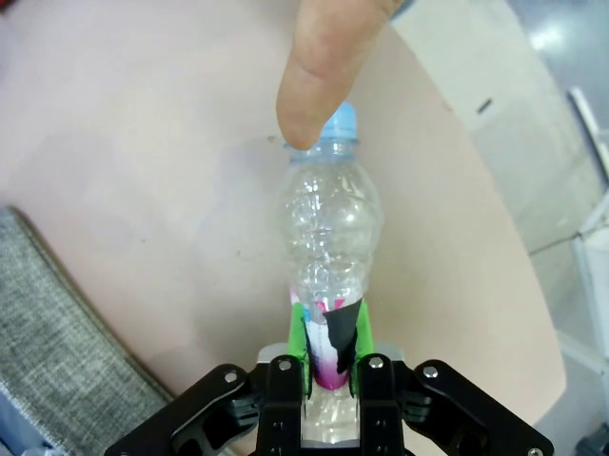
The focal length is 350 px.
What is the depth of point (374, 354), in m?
0.12
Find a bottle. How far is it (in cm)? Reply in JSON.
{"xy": [330, 213], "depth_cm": 13.3}
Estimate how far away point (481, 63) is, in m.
1.04
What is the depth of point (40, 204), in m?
0.17
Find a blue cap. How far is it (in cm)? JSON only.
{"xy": [341, 125], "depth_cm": 13.9}
